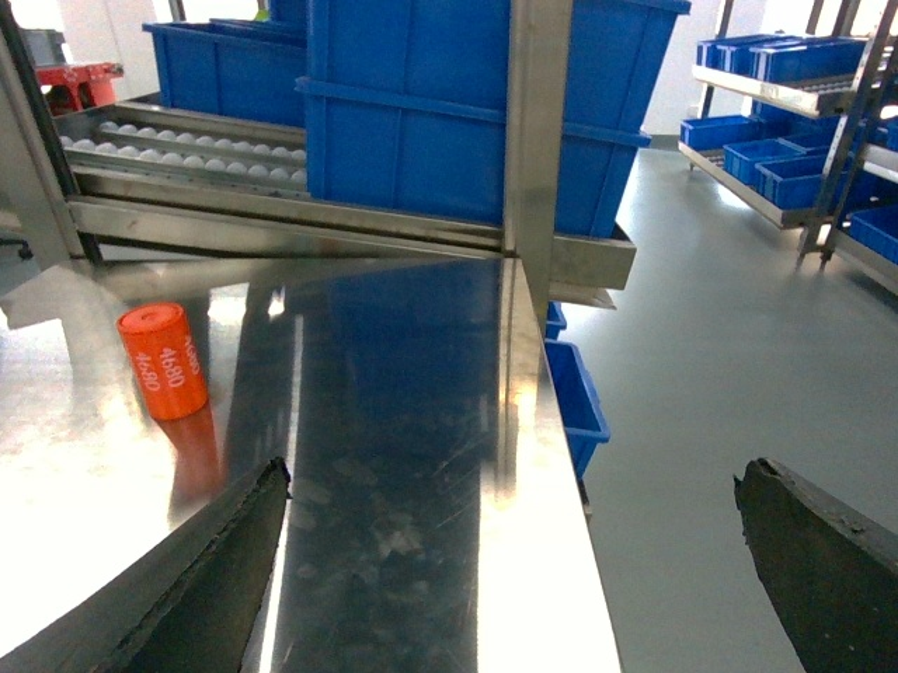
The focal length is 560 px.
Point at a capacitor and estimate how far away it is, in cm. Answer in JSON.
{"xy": [164, 362], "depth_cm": 42.1}
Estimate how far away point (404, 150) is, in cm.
78.5
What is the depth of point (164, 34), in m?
1.100
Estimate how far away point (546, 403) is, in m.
0.476
